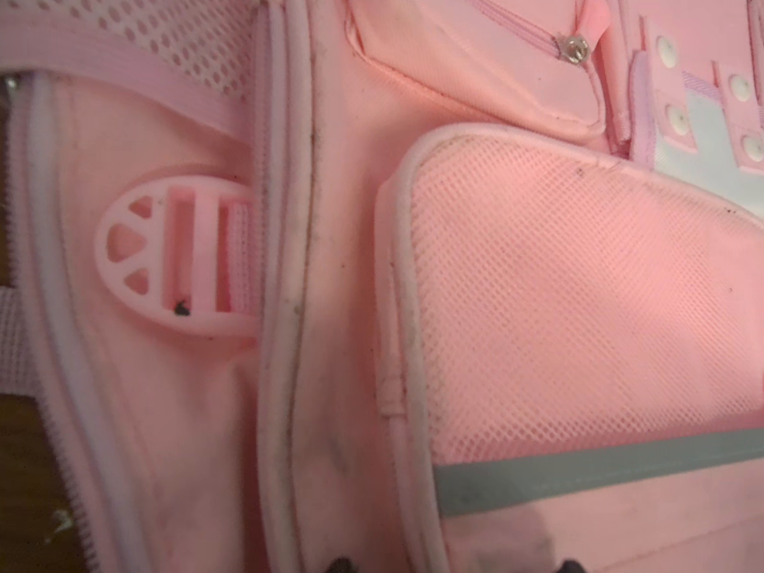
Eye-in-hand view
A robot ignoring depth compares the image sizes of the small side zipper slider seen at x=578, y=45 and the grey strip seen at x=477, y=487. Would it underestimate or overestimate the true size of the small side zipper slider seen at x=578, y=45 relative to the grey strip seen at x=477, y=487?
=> underestimate
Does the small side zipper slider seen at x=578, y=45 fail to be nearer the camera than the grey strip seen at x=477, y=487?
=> yes
